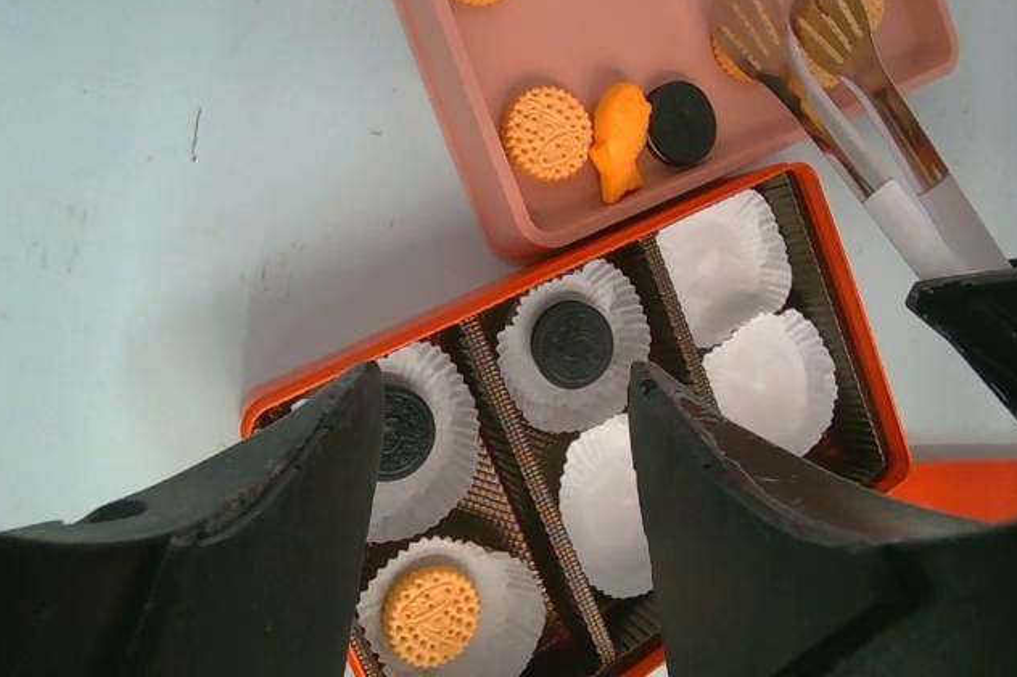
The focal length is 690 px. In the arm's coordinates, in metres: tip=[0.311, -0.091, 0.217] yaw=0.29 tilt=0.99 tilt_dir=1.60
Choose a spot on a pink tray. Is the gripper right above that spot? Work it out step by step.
Pink tray: pixel (596, 24)
Going straight down, the gripper lands at: (355, 356)
Offset right in the picture ≈ 0.125 m
Offset up in the picture ≈ 0.180 m
Picture right, in the arm's axes = (cos(yaw), sin(yaw)) = (cos(0.29), sin(0.29)) = (0.958, 0.286)
Picture up, in the arm's axes = (-sin(yaw), cos(yaw)) = (-0.286, 0.958)
Move = offset right × picture right + offset up × picture up = 0.125 × (0.958, 0.286) + 0.180 × (-0.286, 0.958) = (0.068, 0.208) m
New position = tip + move = (0.311, -0.091) + (0.068, 0.208) = (0.379, 0.117) m
Distance to move = √(0.068² + 0.208²) = 0.219 m
Lined up (within 0.02 m)? 0.219 ≥ 0.02, so no
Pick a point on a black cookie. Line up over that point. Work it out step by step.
Black cookie: pixel (572, 332)
Going straight down, the gripper lands at: (355, 356)
Offset right in the picture ≈ 0.112 m
Offset up in the picture ≈ 0.011 m
Picture right, in the arm's axes = (cos(yaw), sin(yaw)) = (cos(0.29), sin(0.29)) = (0.958, 0.286)
Picture up, in the arm's axes = (-sin(yaw), cos(yaw)) = (-0.286, 0.958)
Move = offset right × picture right + offset up × picture up = 0.112 × (0.958, 0.286) + 0.011 × (-0.286, 0.958) = (0.104, 0.043) m
New position = tip + move = (0.311, -0.091) + (0.104, 0.043) = (0.415, -0.048) m
Distance to move = √(0.104² + 0.043²) = 0.113 m
Lined up before the move (within 0.02 m)? 0.113 ≥ 0.02, so no
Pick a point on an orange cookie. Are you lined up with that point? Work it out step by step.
Orange cookie: pixel (549, 129)
Going straight down, the gripper lands at: (355, 356)
Offset right in the picture ≈ 0.091 m
Offset up in the picture ≈ 0.115 m
Picture right, in the arm's axes = (cos(yaw), sin(yaw)) = (cos(0.29), sin(0.29)) = (0.958, 0.286)
Picture up, in the arm's axes = (-sin(yaw), cos(yaw)) = (-0.286, 0.958)
Move = offset right × picture right + offset up × picture up = 0.091 × (0.958, 0.286) + 0.115 × (-0.286, 0.958) = (0.054, 0.136) m
New position = tip + move = (0.311, -0.091) + (0.054, 0.136) = (0.365, 0.045) m
Distance to move = √(0.054² + 0.136²) = 0.146 m
Lined up (within 0.02 m)? 0.146 ≥ 0.02, so no
